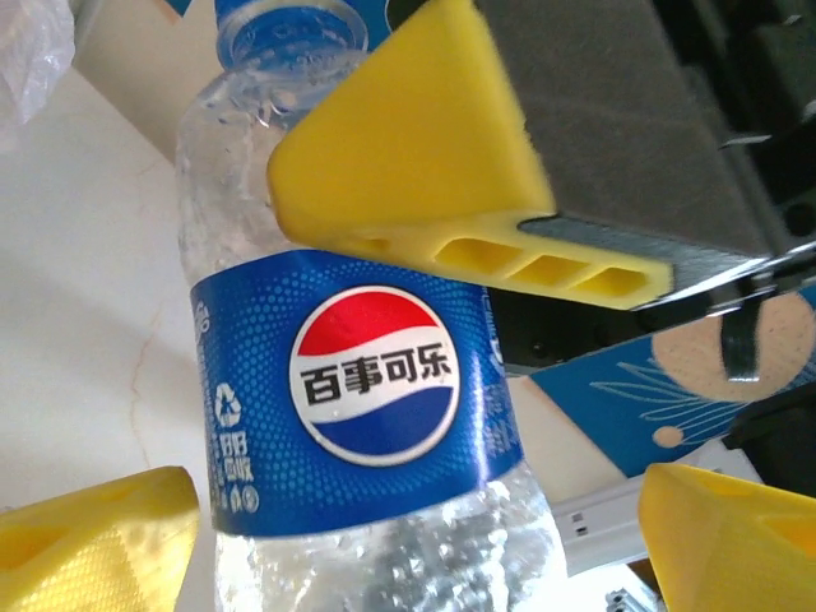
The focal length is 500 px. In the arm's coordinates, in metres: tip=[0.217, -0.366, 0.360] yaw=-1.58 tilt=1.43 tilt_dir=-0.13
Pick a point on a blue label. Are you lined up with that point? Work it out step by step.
Blue label: pixel (371, 384)
Going straight down, the gripper lands at: (417, 491)
Gap right in the picture ≈ -0.025 m
Gap up in the picture ≈ -0.002 m
Picture right, in the arm's axes = (cos(yaw), sin(yaw)) = (cos(-1.58), sin(-1.58)) = (-0.009, -1.000)
Picture up, in the arm's axes = (-sin(yaw), cos(yaw)) = (1.000, -0.009)
Move = gap right * picture right + gap up * picture up = -0.025 * (-0.009, -1.000) + (-0.002) * (1.000, -0.009) = (-0.002, 0.025) m
Target = tip + move = (0.217, -0.366) + (-0.002, 0.025) = (0.215, -0.341) m
Length of the move = sqrt((-0.002)^2 + 0.025^2) = 0.025 m
Lined up (within 0.02 m)? 0.025 >= 0.02, so no
